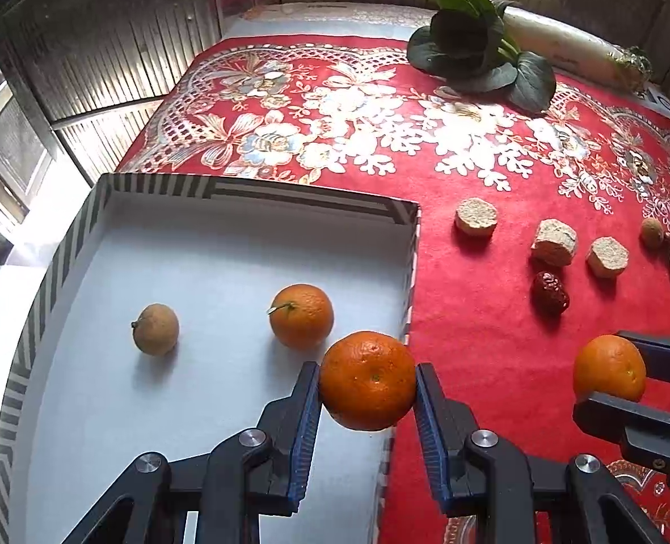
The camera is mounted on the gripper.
Q: Which one is more distant from the lens: the spot at pixel [165, 92] or the spot at pixel [162, 343]? Answer in JSON.
A: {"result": "spot at pixel [165, 92]"}
Q: How far off is the spot at pixel [530, 126] from whoever took this picture? (in centimetres) Round it. Answer in JSON.
A: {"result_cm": 28}
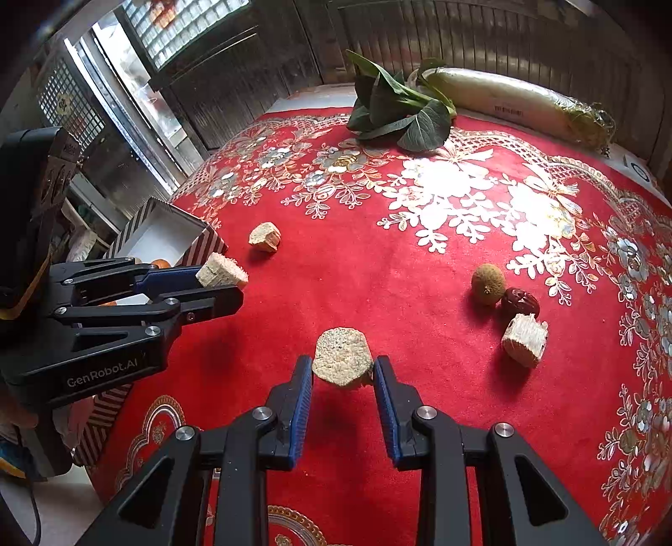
Q: Which one is more distant from the lens: the spot at pixel [392, 296] or the spot at pixel [135, 328]? Answer in JSON.
A: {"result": "spot at pixel [392, 296]"}
Q: How far off is the spot at pixel [303, 407] from whoever took this picture? (in centimetres) Round it. Answer in JSON.
A: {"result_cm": 9}
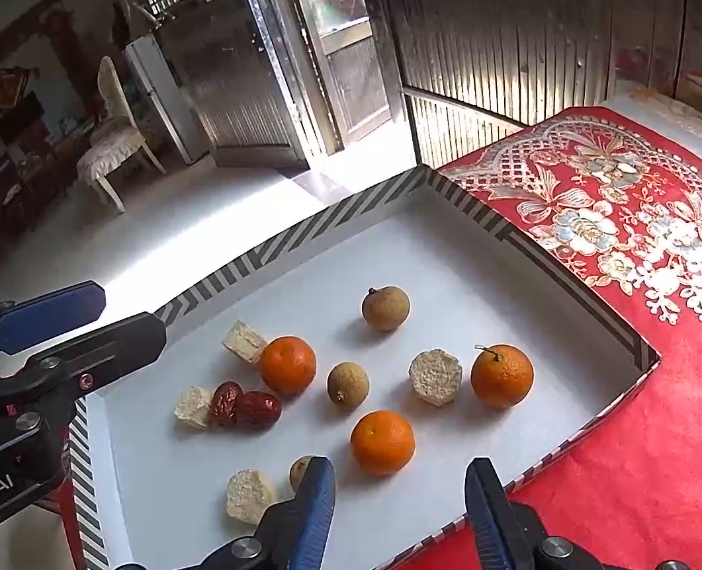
Q: Which one is more distant from the lens: the spot at pixel [562, 198] or the spot at pixel [453, 459]? Answer in JSON.
A: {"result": "spot at pixel [562, 198]"}
Q: How far off is the spot at pixel [640, 154] from whoever took this picture? (in centimetres) Round it. Answer in JSON.
A: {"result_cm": 32}
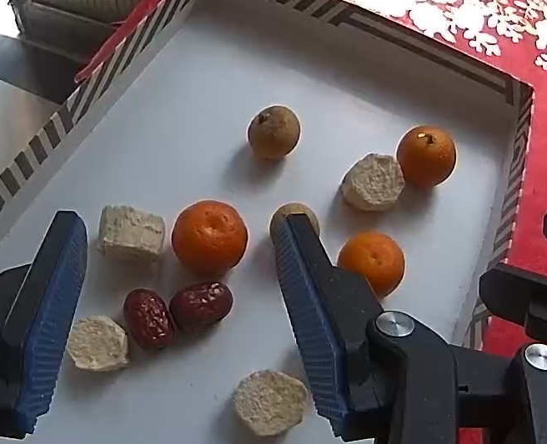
Q: Which one is more distant from the lens: the spot at pixel [469, 263] or the spot at pixel [233, 238]? Answer in JSON.
A: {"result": "spot at pixel [469, 263]"}
Q: How far off is the spot at pixel [79, 275] from whoever took this picture? (in centimetres) Round it. Answer in JSON.
A: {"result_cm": 11}
